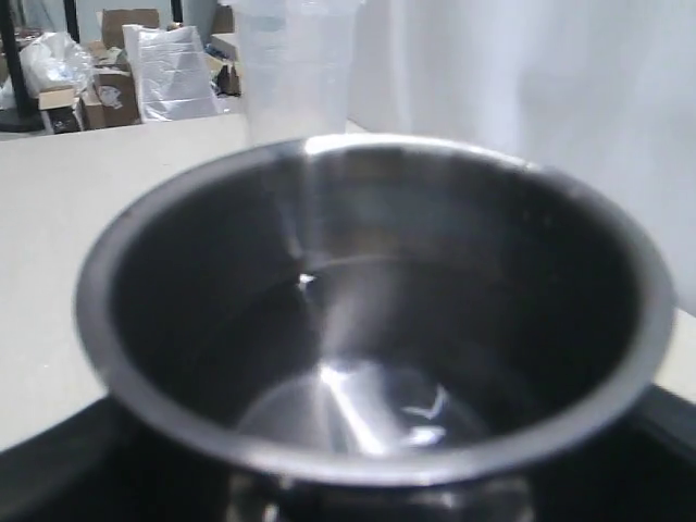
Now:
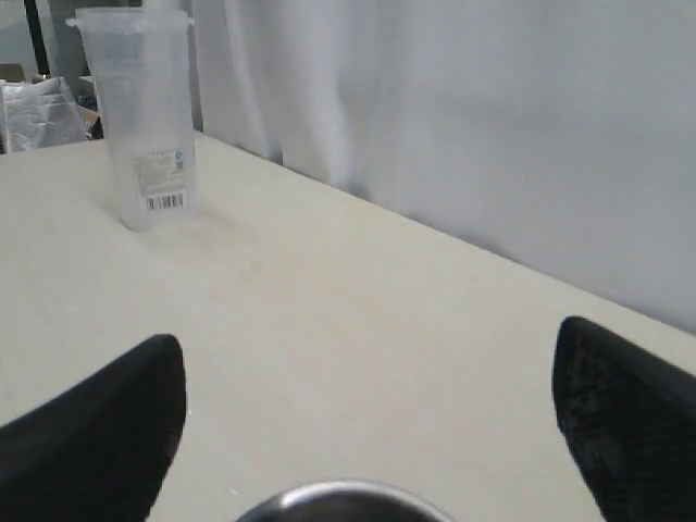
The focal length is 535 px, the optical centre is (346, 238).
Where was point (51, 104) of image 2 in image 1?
[182, 53]
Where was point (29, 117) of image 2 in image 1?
[161, 64]
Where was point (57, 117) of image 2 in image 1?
[186, 66]
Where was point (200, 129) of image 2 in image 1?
hidden
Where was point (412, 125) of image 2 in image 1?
[620, 150]
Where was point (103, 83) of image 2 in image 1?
[253, 73]
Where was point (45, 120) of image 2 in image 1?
[175, 67]
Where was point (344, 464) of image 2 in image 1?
out of view
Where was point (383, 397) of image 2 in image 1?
out of view
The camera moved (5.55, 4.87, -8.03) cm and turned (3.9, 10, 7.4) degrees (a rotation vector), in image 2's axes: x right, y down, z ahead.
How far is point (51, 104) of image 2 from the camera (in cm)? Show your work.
In image 1: (182, 53)
Lens distortion: small
With the camera's turn undone = (182, 53) rotated by (-3.9, -10, -7.4) degrees = (56, 110)
Parallax in y = 110 - 104 = 6 px, too small to triangulate
Estimated depth ≈ 279.9 cm
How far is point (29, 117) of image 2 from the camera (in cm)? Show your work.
In image 1: (161, 64)
Lens distortion: small
With the camera's turn undone = (161, 64) rotated by (-3.9, -10, -7.4) degrees = (33, 124)
Parallax in y = 124 - 117 = 7 px, too small to triangulate
Estimated depth ≈ 269.1 cm
